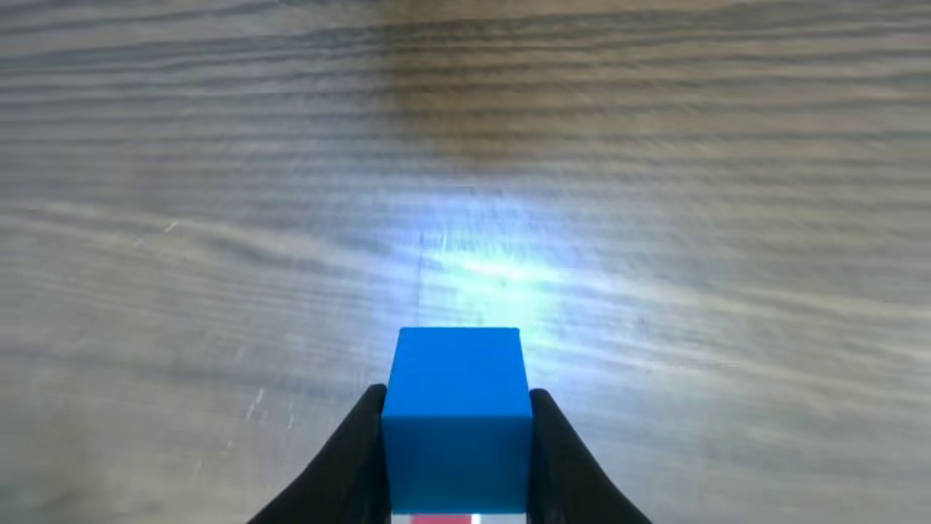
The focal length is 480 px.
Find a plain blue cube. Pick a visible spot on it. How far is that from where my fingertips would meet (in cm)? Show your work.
Where the fingertips would meet: pixel (465, 413), depth: about 9.9 cm
Plain blue cube: pixel (457, 415), depth: about 7.8 cm
Forward = object depth - fingertip depth = 7.8 - 9.9 = -2.1 cm
Right of the fingertips: about -0.1 cm
Down from the fingertips: about -0.6 cm
Total distance = sqrt(forward^2 + right^2 + down^2) = sqrt((-2.1)^2 + (-0.1)^2 + (-0.6)^2) = 2.2 cm
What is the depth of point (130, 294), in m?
0.22
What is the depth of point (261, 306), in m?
0.21
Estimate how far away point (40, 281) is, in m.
0.22
